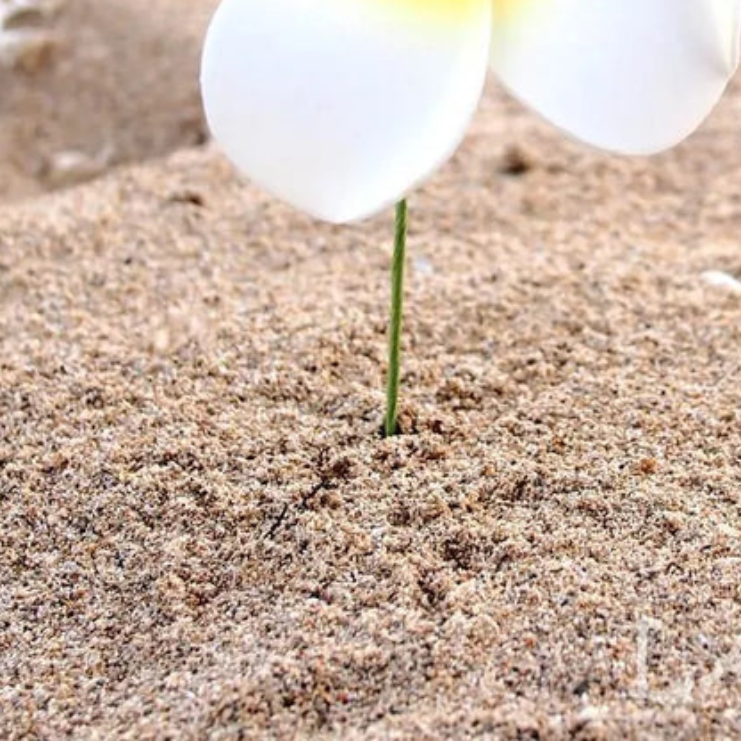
In this picture, how far from the camera is the green stem at pixel (396, 321)?
=> 29.8 centimeters
i need the depth for pixel (465, 216)
=> 37.3 centimeters
the depth at pixel (88, 467)?
=> 31.4 centimeters
